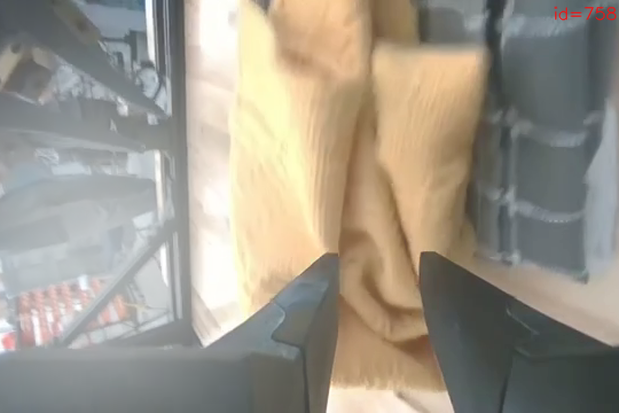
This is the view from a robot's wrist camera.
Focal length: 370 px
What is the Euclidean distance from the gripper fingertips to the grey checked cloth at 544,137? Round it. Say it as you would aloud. seven centimetres
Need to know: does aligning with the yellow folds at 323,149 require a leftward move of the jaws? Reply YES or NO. YES
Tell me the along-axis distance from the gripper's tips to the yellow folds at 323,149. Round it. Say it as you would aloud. four centimetres
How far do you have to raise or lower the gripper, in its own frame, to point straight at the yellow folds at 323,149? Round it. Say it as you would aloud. up three centimetres
